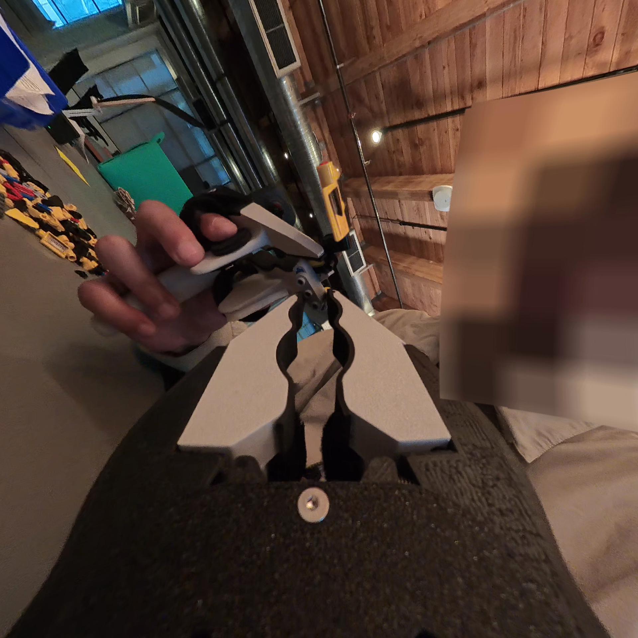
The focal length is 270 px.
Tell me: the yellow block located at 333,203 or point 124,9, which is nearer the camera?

The yellow block located at 333,203, by the look of it.

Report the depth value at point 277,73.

That's 283.7 cm.

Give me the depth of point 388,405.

I'd say 7.4 cm.

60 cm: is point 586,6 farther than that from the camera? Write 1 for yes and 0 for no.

1

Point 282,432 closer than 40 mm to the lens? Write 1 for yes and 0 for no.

0

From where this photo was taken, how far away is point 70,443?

The depth is 15.5 cm.

